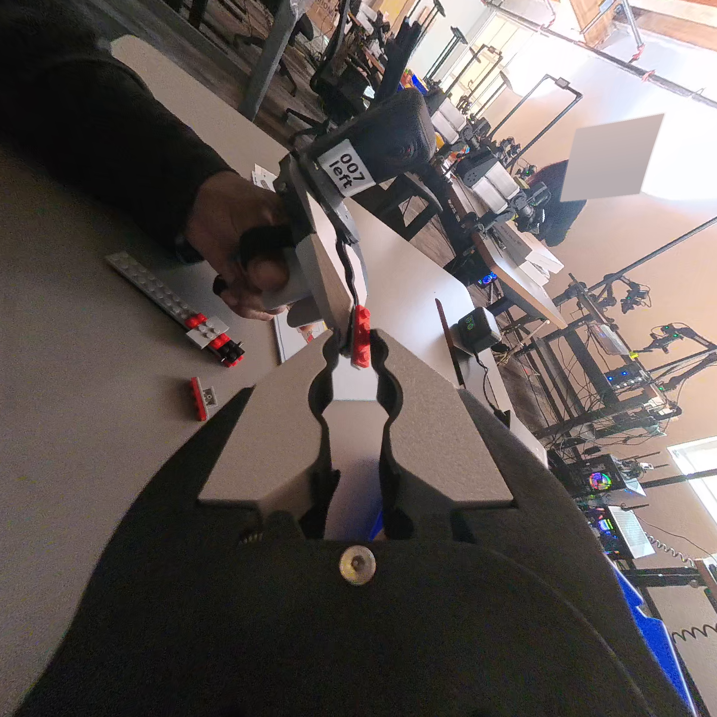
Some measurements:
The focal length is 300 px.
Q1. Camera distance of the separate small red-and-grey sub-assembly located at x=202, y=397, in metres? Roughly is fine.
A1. The separate small red-and-grey sub-assembly located at x=202, y=397 is at a depth of 0.22 m.

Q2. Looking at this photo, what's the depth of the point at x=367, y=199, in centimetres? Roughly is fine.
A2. Measured from the camera, the point at x=367, y=199 is 137 cm away.

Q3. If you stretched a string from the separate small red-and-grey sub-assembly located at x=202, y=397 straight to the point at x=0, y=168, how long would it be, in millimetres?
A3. The separate small red-and-grey sub-assembly located at x=202, y=397 and the point at x=0, y=168 are 218 mm apart.

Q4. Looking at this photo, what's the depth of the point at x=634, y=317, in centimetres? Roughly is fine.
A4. The distance between the lens and the point at x=634, y=317 is 313 cm.

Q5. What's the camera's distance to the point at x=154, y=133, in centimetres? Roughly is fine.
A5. In this image, the depth of the point at x=154, y=133 is roughly 22 cm.

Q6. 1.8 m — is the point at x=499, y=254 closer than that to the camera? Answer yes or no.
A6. Yes

